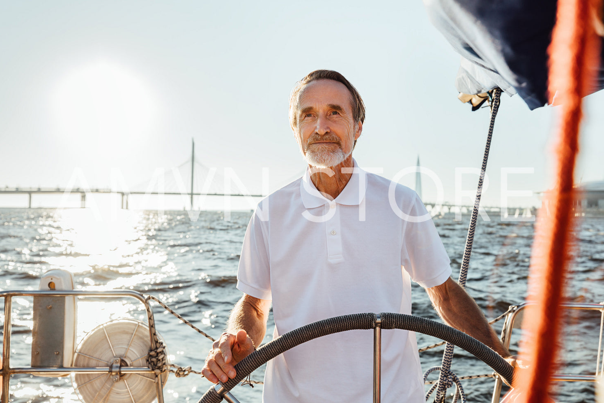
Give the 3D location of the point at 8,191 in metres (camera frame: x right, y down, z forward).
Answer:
(-33.79, -1.16, 50.47)

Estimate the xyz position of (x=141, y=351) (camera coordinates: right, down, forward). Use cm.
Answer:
(-71, 67, 195)

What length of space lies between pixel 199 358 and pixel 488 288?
23.9ft

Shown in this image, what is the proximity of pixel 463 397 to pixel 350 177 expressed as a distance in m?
1.01

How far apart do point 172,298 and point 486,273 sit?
8425mm

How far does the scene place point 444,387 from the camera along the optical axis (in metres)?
1.70

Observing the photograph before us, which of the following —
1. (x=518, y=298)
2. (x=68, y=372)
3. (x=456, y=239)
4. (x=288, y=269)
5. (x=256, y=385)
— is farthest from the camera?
(x=456, y=239)

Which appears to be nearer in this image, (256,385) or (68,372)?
(68,372)

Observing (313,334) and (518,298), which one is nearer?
(313,334)

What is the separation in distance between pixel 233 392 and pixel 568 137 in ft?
14.0

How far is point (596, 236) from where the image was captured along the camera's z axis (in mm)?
30018

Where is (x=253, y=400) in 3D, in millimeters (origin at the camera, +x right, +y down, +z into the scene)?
(-429, 1740, 3843)

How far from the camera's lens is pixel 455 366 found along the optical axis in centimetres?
493

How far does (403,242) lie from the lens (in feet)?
4.38

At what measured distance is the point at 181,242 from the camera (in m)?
20.9

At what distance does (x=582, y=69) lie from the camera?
0.87 ft

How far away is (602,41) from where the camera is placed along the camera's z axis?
0.54m

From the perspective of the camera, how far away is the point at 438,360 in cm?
515

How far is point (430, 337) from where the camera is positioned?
19.1ft

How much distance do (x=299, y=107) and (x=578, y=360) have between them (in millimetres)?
5268

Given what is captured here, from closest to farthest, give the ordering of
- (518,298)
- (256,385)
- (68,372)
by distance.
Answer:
1. (68,372)
2. (256,385)
3. (518,298)

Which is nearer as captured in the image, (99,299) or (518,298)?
(99,299)

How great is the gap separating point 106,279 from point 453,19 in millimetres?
11926
